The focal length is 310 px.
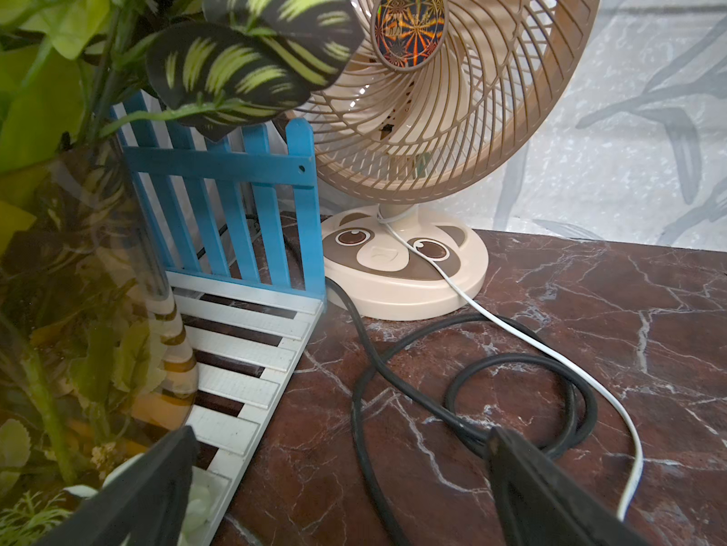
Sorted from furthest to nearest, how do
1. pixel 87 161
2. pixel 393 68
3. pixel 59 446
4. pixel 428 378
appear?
pixel 428 378, pixel 393 68, pixel 59 446, pixel 87 161

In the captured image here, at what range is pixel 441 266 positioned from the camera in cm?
32.7

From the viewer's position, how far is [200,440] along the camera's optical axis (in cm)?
19.0

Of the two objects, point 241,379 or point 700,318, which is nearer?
point 241,379

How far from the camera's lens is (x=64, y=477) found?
0.485 feet

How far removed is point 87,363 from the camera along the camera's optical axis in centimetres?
16.2

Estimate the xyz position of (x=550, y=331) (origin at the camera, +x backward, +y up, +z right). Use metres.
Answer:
(-0.296, -0.051, 0.170)

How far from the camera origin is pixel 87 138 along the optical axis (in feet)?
0.39

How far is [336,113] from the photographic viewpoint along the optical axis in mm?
237

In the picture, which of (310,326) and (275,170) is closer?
(275,170)

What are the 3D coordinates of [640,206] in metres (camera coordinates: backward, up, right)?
(-0.431, 0.081, 0.361)

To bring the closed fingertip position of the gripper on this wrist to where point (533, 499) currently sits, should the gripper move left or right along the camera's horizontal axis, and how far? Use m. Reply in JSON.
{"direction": "right", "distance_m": 0.048}

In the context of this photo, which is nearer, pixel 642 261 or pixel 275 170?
pixel 275 170

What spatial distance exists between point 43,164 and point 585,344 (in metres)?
0.38

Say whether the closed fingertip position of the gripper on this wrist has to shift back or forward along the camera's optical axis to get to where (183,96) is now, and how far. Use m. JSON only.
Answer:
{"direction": "forward", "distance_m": 0.020}

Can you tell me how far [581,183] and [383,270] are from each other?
31.0 cm

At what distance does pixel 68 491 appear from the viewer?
13.1 cm

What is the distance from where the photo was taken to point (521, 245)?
41.5 centimetres

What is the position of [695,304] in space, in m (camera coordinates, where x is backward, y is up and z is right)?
(-0.329, -0.029, 0.326)

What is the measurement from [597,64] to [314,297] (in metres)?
0.40

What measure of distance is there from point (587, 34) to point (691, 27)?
0.24m

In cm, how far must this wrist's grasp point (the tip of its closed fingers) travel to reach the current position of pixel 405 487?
12.5

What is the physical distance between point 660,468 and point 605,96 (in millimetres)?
364

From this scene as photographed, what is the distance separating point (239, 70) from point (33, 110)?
0.252 ft

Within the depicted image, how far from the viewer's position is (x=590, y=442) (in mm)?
217

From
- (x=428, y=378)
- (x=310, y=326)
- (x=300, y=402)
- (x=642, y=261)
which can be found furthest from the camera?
(x=642, y=261)

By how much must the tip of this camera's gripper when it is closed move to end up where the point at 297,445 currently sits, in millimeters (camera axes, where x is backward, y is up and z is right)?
(-113, -61, -38)
